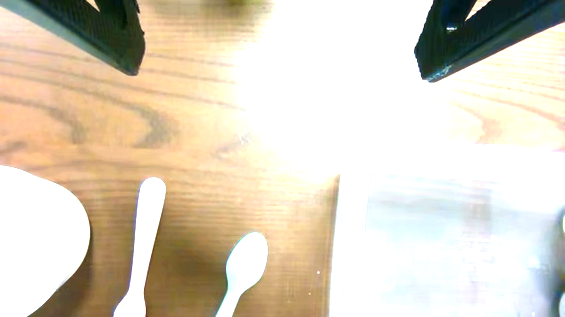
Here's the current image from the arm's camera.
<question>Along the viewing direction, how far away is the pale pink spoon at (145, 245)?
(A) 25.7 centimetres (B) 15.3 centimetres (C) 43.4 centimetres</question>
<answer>(A) 25.7 centimetres</answer>
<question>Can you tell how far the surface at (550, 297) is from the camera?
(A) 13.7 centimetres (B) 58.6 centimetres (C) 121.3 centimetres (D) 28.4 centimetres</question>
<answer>(D) 28.4 centimetres</answer>
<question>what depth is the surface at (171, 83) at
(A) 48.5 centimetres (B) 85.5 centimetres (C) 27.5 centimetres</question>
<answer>(C) 27.5 centimetres</answer>
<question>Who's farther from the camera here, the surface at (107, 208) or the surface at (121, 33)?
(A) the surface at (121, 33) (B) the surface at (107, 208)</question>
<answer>(B) the surface at (107, 208)</answer>
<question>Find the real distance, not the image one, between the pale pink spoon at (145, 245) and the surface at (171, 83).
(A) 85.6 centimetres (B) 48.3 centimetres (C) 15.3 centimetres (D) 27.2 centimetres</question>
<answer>(C) 15.3 centimetres</answer>
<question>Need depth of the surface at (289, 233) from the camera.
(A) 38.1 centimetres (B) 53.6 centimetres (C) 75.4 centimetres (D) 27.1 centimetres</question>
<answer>(D) 27.1 centimetres</answer>
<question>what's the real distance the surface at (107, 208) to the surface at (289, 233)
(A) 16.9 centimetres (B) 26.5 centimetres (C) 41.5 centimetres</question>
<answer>(A) 16.9 centimetres</answer>
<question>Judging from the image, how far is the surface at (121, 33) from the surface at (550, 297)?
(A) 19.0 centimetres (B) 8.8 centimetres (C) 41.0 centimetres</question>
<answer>(C) 41.0 centimetres</answer>
